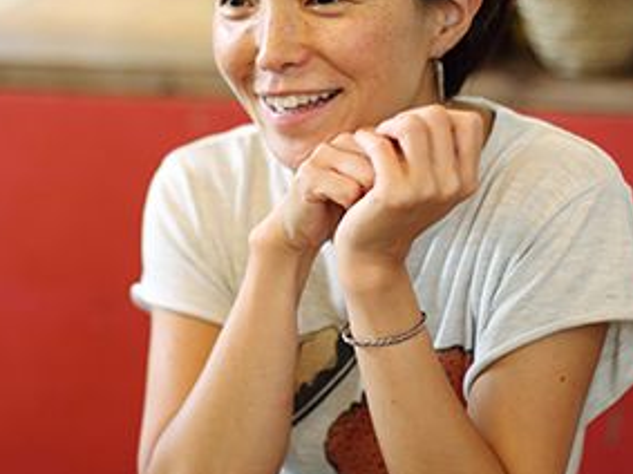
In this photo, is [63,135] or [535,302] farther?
[63,135]

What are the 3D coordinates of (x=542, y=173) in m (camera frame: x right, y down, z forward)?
(0.19, -0.05, 1.58)

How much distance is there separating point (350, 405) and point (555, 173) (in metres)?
0.27

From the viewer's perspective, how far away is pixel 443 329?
1.62 meters

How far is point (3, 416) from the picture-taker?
8.82 feet

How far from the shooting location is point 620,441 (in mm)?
2551

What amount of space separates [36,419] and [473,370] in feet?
4.15

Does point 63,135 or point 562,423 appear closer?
point 562,423

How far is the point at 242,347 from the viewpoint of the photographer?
1.49 m

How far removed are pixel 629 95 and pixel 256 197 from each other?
91cm

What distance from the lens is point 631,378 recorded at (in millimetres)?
1561

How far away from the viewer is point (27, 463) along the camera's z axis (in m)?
2.70

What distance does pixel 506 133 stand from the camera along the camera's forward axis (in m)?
1.63

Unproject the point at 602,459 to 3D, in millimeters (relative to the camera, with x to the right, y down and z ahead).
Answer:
(392, 305, 2556)

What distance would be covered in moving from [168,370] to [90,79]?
102 cm

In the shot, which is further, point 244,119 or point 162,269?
point 244,119

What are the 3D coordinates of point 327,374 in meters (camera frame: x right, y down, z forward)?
(0.01, 0.12, 1.63)

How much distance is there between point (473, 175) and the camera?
142cm

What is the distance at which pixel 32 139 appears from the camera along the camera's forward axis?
2.57 m

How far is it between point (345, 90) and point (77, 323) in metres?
1.18

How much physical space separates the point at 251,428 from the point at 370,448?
0.58 feet
